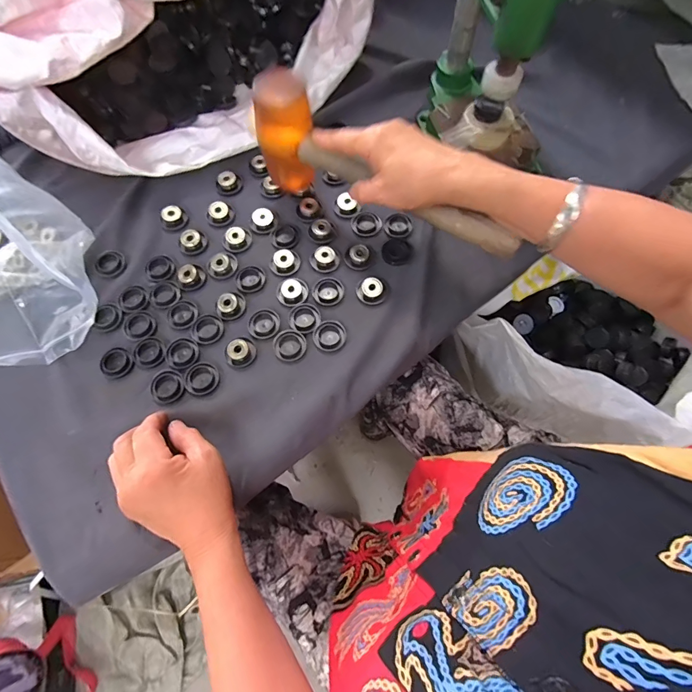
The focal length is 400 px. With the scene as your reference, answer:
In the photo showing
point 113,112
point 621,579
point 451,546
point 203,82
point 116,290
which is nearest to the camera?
point 621,579

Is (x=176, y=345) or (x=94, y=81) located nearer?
(x=176, y=345)

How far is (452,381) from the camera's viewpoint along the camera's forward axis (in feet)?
1.592

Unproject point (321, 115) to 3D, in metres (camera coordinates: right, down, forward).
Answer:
(-0.033, -0.304, 0.522)

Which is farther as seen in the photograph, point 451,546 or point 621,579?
point 451,546

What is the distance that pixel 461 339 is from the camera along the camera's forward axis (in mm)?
624

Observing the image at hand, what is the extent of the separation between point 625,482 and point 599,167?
1.485 feet

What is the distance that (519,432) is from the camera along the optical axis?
469 millimetres

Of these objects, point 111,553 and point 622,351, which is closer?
point 111,553

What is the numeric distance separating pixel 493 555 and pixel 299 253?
35.1cm

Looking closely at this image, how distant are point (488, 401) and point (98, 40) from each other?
63.5cm

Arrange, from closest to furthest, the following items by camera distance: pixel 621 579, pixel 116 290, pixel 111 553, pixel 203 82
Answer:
pixel 621 579 < pixel 111 553 < pixel 116 290 < pixel 203 82

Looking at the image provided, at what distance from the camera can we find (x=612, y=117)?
1.698 feet

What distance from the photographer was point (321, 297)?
17.10 inches

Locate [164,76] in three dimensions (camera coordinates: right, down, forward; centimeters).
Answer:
(-23.8, -35.5, 52.0)

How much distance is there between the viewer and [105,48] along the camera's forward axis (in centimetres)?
40.4

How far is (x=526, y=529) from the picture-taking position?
240mm

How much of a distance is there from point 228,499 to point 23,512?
0.193 meters

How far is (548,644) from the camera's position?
183 mm

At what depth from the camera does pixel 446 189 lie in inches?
13.08

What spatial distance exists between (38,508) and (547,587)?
0.413 meters

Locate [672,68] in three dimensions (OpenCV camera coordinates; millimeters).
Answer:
(454, -385, 549)

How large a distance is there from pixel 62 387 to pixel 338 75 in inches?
19.58
